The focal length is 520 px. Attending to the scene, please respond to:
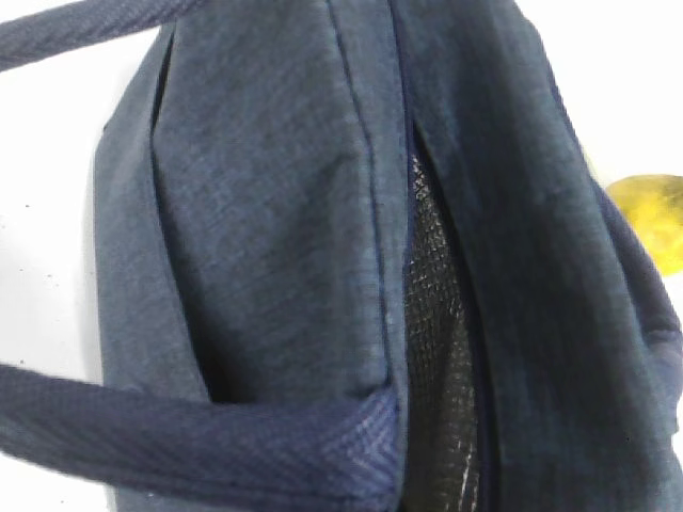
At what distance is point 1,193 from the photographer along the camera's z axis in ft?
0.879

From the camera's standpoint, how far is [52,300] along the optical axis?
267 millimetres

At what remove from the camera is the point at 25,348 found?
259 millimetres

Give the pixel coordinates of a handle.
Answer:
[213,437]

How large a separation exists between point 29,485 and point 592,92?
463 millimetres

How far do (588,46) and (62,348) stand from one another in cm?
44.4

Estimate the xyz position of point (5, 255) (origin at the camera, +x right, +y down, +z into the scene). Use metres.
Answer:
(-0.167, 0.008, 0.264)

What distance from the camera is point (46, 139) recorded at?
0.916 ft

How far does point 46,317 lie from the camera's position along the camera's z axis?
0.265 meters

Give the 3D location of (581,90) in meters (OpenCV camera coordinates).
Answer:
(0.195, -0.121, 0.431)

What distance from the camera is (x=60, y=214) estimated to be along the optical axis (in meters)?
0.275

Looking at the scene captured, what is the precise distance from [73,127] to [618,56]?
1.398 ft

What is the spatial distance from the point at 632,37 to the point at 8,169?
48.5 cm

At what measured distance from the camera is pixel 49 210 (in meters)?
0.274

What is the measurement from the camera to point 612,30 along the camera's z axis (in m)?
0.453
